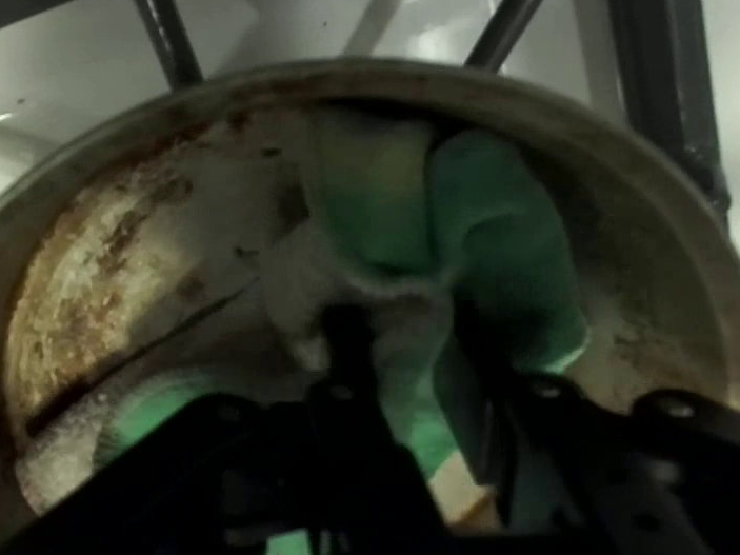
Prompt: Where along the depth axis is the green cloth at <513, 236>, counting from the camera, in centimeters? Tell me briefly.
Response: Estimated at 15.0 cm.

Prompt: Where along the depth axis is the spot at <445, 332>, counting from the camera, in centimeters? Tell me briefly.
Response: Estimated at 15.4 cm.

Prompt: Where along the depth axis is the spot at <206, 338>, counting from the camera, in centimeters? Tell me briefly.
Response: Estimated at 16.9 cm.

Prompt: Where along the depth axis is the spot at <522, 127>, counting from the camera, in centimeters? Tell me briefly.
Response: Estimated at 13.7 cm.

Prompt: Where along the depth axis is the spot at <377, 142>, counting from the camera, in centimeters? Tell me briefly.
Response: Estimated at 14.3 cm.

Prompt: Where along the depth axis is the spot at <118, 314>, counting from the camera, in centimeters? Tell me briefly.
Response: Estimated at 16.5 cm.

Prompt: Check whether the distance from the camera to the spot at <592, 75> exceeds 30 cm.
Response: no

